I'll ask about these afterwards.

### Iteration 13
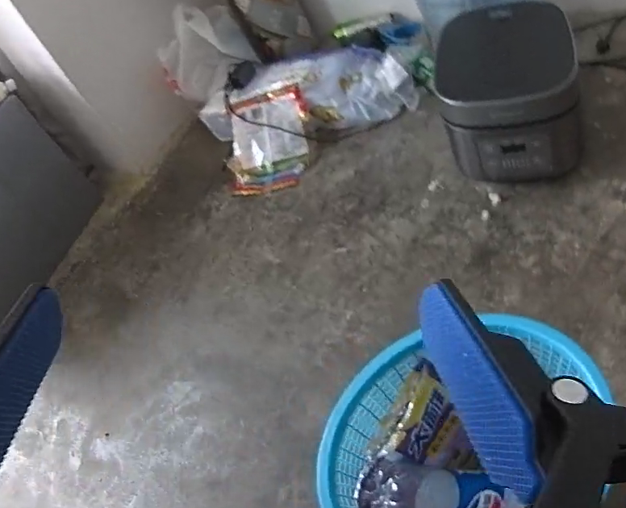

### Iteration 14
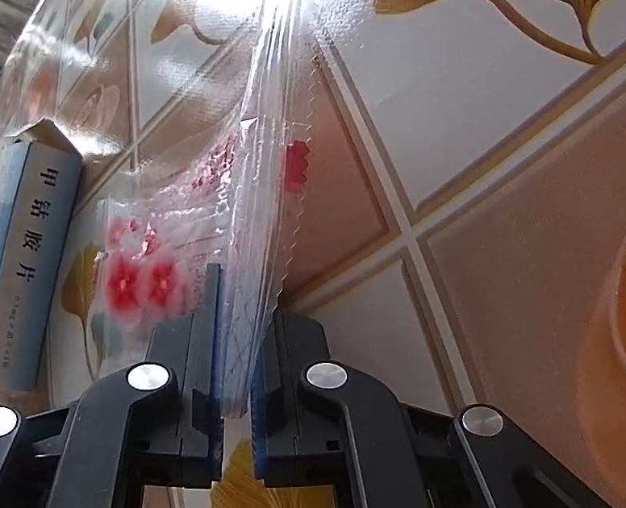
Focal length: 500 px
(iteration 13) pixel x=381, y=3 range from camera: 122.7 cm
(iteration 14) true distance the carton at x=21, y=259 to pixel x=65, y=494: 20.1 cm
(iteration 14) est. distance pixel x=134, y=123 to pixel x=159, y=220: 6.8 cm
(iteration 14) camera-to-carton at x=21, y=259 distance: 21.8 cm
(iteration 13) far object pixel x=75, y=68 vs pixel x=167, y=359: pixel x=75, y=68
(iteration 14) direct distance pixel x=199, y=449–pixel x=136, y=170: 15.2 cm
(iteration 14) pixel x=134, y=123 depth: 20.8 cm
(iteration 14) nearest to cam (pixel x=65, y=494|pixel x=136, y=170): pixel x=65, y=494
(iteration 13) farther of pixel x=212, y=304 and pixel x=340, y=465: pixel x=212, y=304
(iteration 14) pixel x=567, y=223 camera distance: 8.5 cm
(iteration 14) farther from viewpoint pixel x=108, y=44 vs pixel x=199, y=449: pixel x=108, y=44
